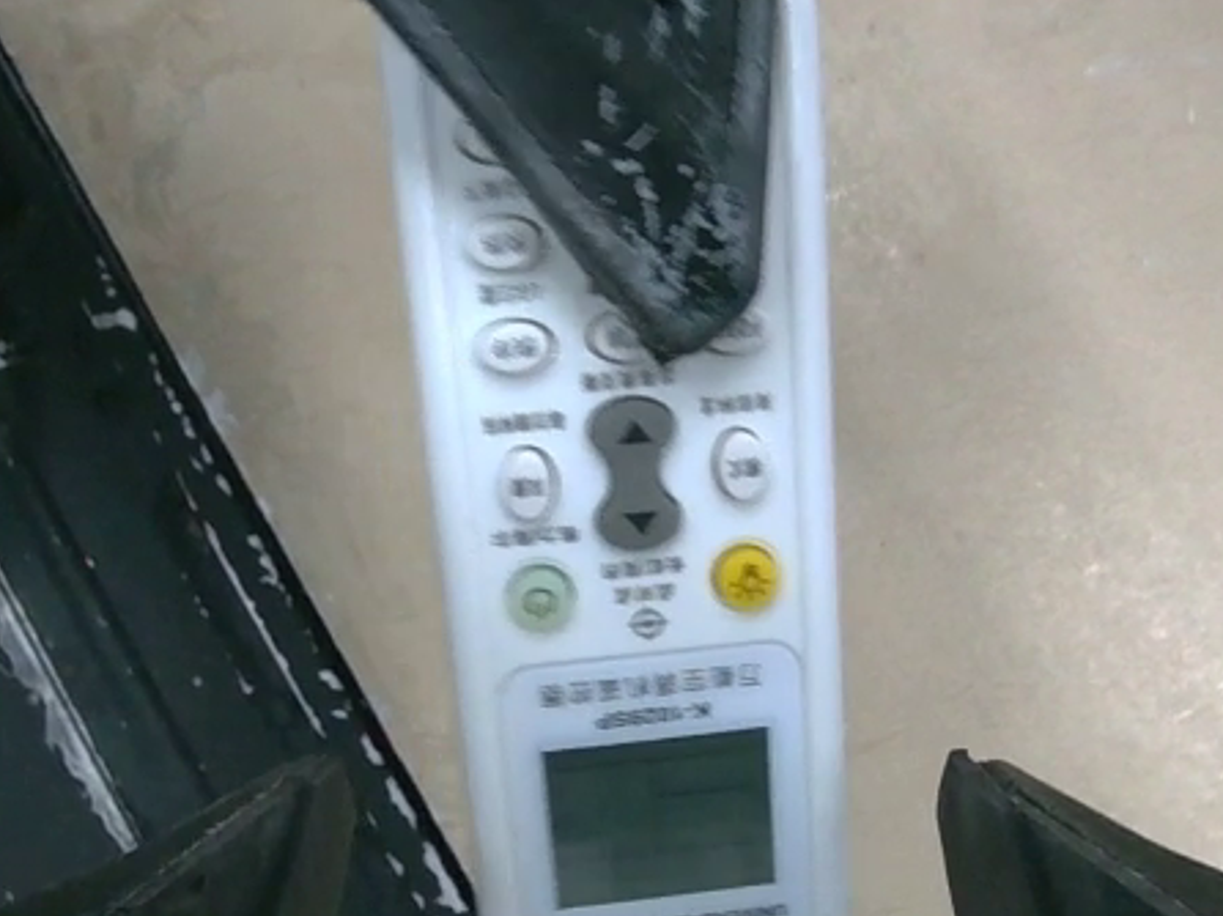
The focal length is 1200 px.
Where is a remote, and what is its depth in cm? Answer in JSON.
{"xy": [626, 473], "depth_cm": 13.9}
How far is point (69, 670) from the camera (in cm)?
29.5
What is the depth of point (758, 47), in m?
0.121
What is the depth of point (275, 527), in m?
0.307
